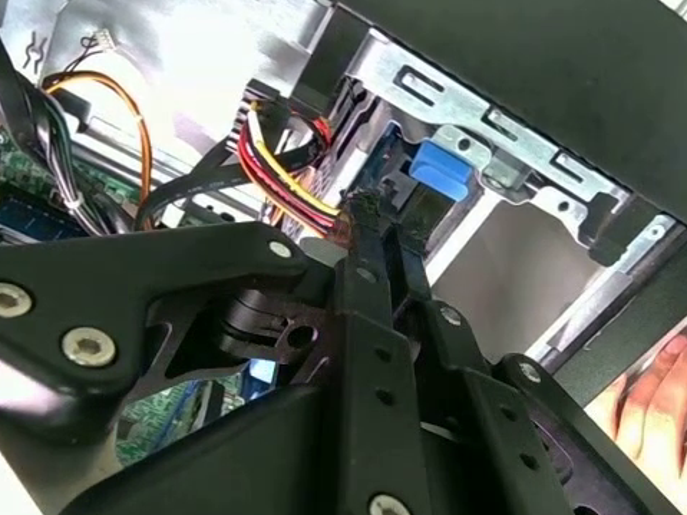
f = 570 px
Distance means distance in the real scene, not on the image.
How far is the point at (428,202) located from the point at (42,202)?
24.0 cm
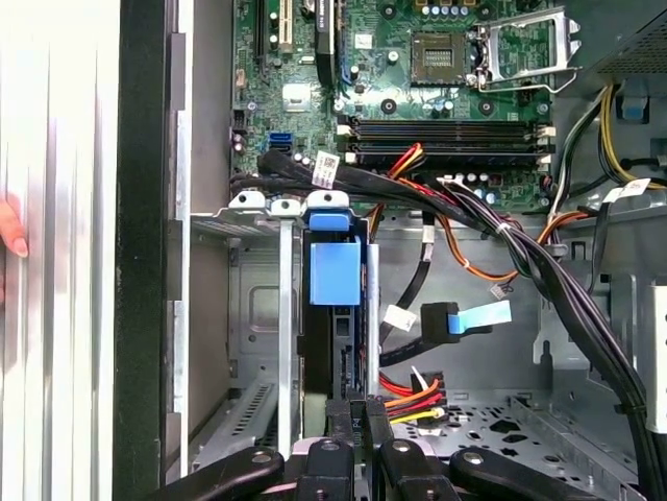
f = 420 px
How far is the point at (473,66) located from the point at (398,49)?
5.9 cm
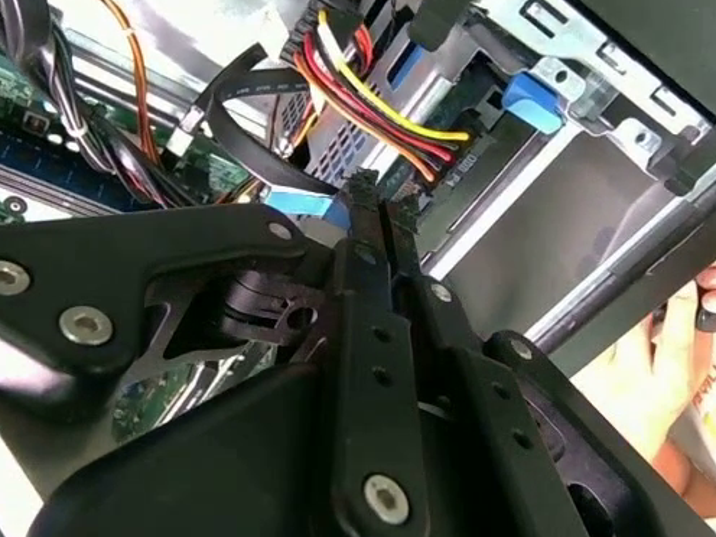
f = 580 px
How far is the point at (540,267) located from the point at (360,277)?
14.9 cm
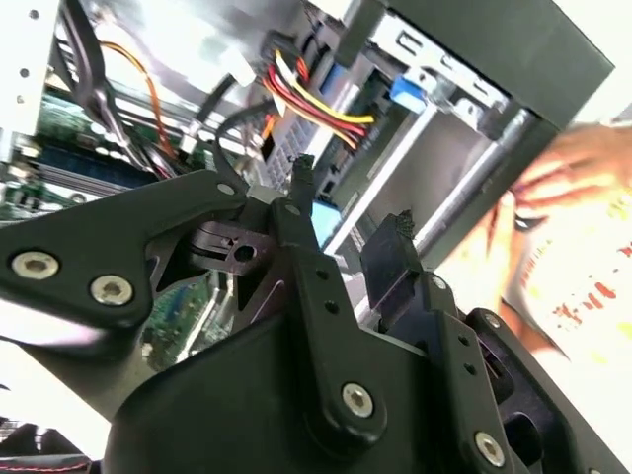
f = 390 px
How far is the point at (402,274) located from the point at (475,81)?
10.3 cm
